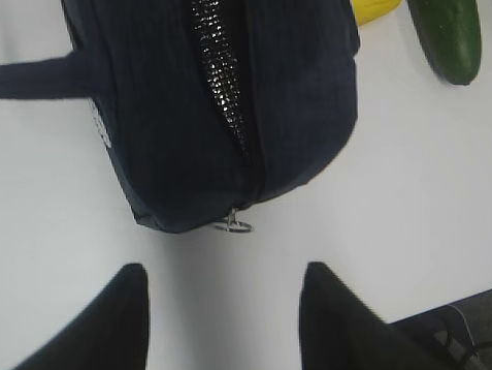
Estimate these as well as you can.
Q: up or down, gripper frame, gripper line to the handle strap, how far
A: up by 3.0 centimeters
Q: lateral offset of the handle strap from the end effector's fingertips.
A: left by 7.0 centimeters
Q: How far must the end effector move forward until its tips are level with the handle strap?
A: 11.3 centimeters
